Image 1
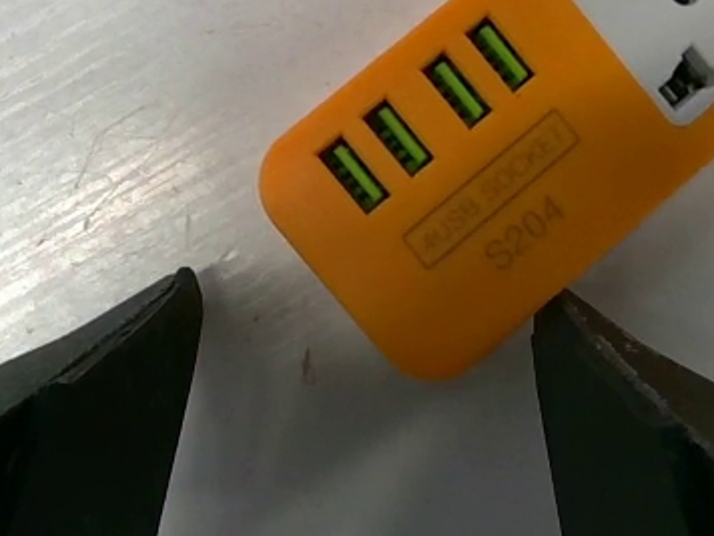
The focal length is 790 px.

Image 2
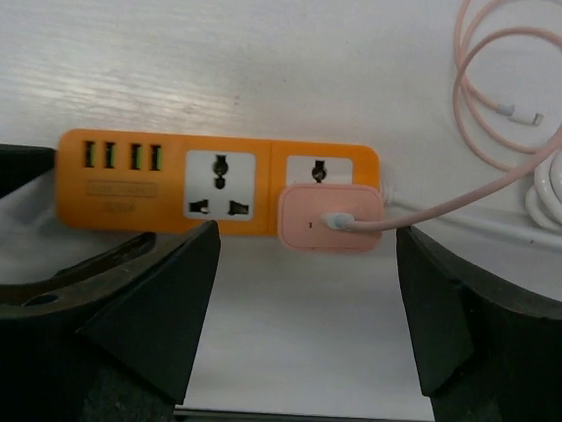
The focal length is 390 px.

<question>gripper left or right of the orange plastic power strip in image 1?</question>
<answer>left</answer>
